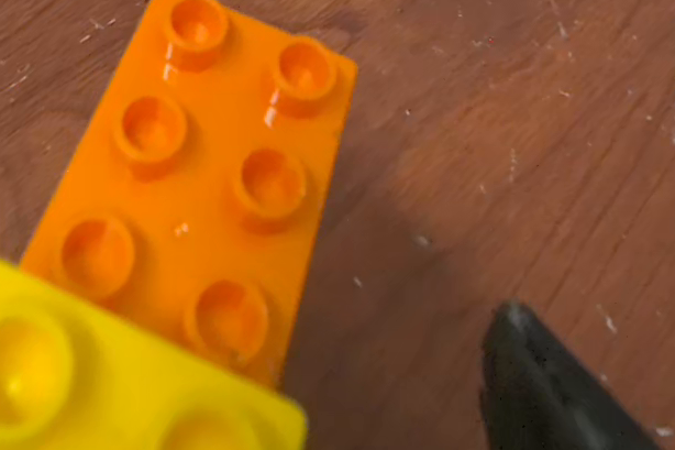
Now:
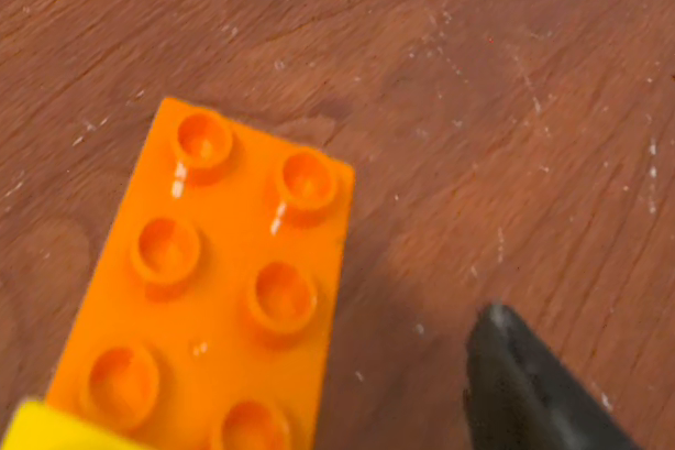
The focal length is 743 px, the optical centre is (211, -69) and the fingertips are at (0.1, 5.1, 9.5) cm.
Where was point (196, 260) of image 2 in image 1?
[182, 141]
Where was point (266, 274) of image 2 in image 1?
[254, 160]
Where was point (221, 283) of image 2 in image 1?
[207, 166]
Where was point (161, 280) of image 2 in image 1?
[144, 158]
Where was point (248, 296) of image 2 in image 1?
[234, 180]
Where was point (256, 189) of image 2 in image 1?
[250, 77]
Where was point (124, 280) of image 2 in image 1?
[107, 155]
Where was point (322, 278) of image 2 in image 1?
[313, 169]
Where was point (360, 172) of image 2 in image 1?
[365, 74]
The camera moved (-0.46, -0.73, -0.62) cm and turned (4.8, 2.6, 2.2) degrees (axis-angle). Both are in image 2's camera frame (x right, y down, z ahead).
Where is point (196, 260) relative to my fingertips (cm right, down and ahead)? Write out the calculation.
Match in image 1: (182, 141)
Lens distortion: small, but non-square pixels can throw off triangulation
Depth ~ 8.5 cm
Right of the camera ~ -0.2 cm
Down from the camera ~ 3.5 cm
From the fingertips = (right, down, depth) - fingertips = (-0.2, 3.5, 8.5) - (0.1, 5.1, 9.5) = (-0.3, -1.6, -1.0) cm
If I closed now, would that point be between the fingertips? no
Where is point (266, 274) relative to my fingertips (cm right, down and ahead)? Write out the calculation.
Match in image 1: (254, 160)
Lens distortion: small, but non-square pixels can throw off triangulation
Depth ~ 8.8 cm
Right of the camera ~ 0.7 cm
Down from the camera ~ 3.8 cm
From the fingertips = (right, down, depth) - fingertips = (0.7, 3.8, 8.8) - (0.1, 5.1, 9.5) = (0.6, -1.3, -0.7) cm
If I closed now, would that point be between the fingertips? maybe
